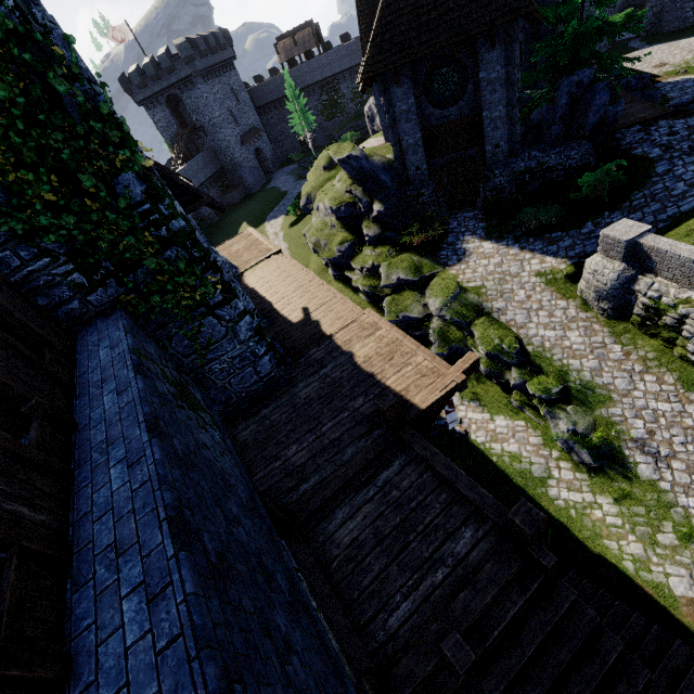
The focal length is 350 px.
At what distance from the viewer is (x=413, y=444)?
278 inches

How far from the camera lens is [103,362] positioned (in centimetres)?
554

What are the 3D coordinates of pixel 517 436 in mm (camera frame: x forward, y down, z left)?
(12414, 3201, -6110)

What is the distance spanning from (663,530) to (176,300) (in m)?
13.8

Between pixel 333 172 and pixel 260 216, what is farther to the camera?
pixel 260 216

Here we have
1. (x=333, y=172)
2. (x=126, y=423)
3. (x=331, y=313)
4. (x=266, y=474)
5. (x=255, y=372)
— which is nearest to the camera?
(x=126, y=423)

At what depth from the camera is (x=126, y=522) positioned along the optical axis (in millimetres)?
3125

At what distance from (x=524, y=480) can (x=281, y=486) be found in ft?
27.5

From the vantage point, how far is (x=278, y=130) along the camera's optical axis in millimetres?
57188

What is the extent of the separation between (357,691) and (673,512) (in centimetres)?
1037

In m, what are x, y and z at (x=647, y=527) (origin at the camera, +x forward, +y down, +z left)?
(9.55, 4.97, -8.28)

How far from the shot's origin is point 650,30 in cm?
3791

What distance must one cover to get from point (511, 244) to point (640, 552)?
12472 millimetres

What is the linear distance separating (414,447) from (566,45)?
62.0 feet

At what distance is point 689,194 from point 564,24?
30.3ft

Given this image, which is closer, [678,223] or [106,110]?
[106,110]

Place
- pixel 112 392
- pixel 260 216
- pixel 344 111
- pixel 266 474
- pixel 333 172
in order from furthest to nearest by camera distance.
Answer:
pixel 344 111
pixel 260 216
pixel 333 172
pixel 266 474
pixel 112 392

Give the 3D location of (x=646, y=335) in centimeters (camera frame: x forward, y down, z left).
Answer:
(1191, -39, -1029)

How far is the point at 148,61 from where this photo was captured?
40656mm

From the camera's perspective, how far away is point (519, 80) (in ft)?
49.2

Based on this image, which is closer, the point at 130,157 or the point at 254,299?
the point at 130,157

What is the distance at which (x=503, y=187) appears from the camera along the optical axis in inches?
693

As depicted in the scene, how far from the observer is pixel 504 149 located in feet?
54.6
